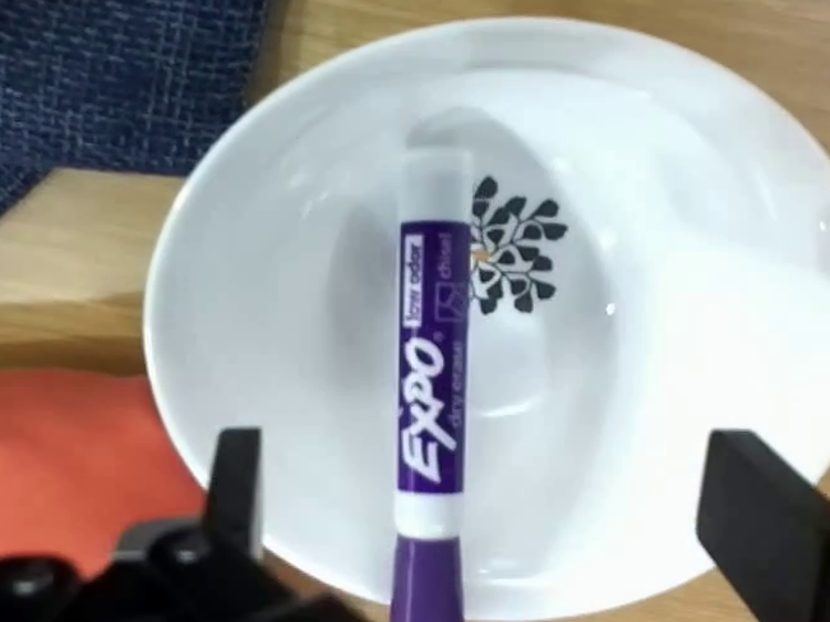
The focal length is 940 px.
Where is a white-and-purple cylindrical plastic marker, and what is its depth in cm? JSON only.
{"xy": [437, 170], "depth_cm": 22.4}
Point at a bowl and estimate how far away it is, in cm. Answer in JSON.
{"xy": [676, 314], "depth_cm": 22.3}
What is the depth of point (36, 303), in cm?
27.7
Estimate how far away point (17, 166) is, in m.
0.245
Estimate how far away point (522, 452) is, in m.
0.264
